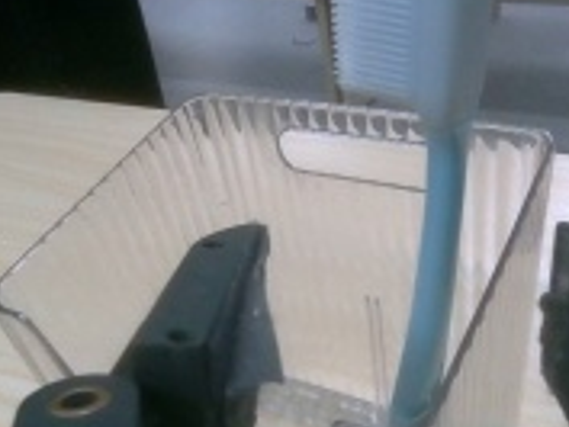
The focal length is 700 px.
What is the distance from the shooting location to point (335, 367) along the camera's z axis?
0.248m

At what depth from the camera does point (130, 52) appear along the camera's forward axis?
138.5 centimetres

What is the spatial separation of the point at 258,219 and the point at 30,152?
301 mm

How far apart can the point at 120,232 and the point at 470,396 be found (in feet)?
0.346

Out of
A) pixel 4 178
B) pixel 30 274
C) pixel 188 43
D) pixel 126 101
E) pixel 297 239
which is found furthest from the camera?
pixel 188 43

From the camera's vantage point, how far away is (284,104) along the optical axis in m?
0.200

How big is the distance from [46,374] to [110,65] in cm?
133.3

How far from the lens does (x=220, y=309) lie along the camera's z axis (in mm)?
81

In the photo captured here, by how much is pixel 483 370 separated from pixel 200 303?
0.075 meters

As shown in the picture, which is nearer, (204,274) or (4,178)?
(204,274)

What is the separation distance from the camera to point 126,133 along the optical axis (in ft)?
1.560

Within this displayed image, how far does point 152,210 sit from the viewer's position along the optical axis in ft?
0.660

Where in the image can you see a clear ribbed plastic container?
(146,264)

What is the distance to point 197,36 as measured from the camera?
2.589 meters

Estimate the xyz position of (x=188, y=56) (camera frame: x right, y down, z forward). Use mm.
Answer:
(-324, -538, 2442)

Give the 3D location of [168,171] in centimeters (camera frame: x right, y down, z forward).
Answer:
(-3.3, -1.2, 20.4)

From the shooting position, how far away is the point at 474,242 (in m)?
0.187

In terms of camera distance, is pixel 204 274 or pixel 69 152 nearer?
pixel 204 274
